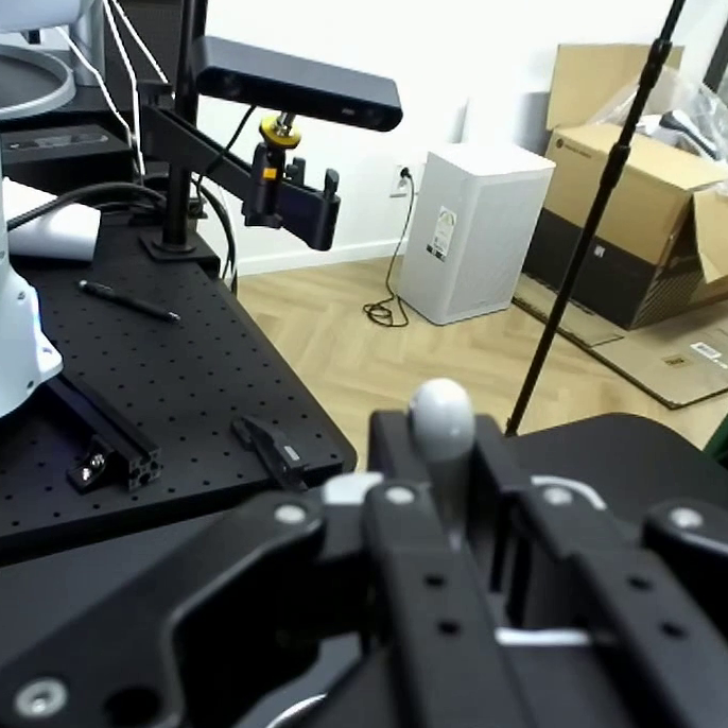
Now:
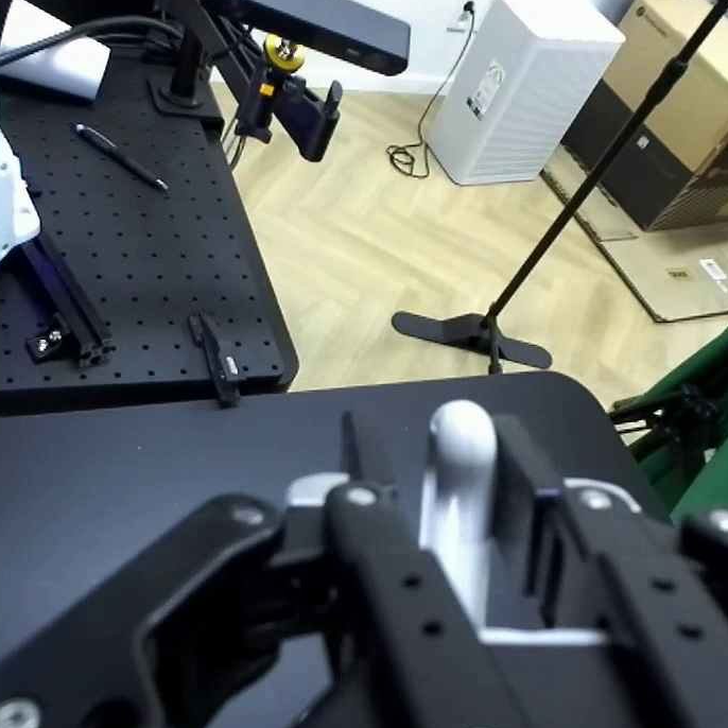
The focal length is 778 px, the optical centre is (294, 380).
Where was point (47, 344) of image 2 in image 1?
[90, 472]
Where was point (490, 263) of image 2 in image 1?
[493, 388]
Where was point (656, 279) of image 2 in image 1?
[656, 370]
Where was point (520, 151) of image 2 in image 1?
[488, 283]
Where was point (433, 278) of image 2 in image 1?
hidden
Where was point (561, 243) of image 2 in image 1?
[554, 357]
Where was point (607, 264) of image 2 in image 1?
[604, 367]
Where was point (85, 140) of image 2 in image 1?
[90, 293]
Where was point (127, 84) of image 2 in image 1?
[120, 245]
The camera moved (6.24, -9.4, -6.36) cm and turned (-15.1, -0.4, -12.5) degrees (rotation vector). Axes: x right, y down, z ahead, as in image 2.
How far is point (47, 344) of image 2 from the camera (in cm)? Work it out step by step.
In image 1: (90, 472)
Lens distortion: small
Without the rotation = (90, 472) rotated by (15.1, 0.4, 12.5) degrees = (101, 221)
Parallax in y = 221 - 344 = -123 px
Pixels from centre = 221 - 380 = -159 px
Depth = (focal length * move down - pixels from centre * move ahead) / parallax = (778 * (-9.4) - (-159) * (-6.36)) / (-123) = (-7313.2 - 1011.24) / (-123) = -8324.44 / (-123) = 67.7 cm
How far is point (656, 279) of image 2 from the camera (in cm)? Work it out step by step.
In image 1: (656, 370)
Lens distortion: small
Without the rotation = (656, 370) rotated by (15.1, 0.4, 12.5) degrees = (688, 244)
Parallax in y = 244 - 279 = -35 px
Pixels from centre = 244 - 380 = -136 px
Depth = (focal length * move down - pixels from centre * move ahead) / parallax = (778 * (-9.4) - (-136) * (-6.36)) / (-35) = (-7313.2 - 864.96) / (-35) = -8178.16 / (-35) = 233.7 cm
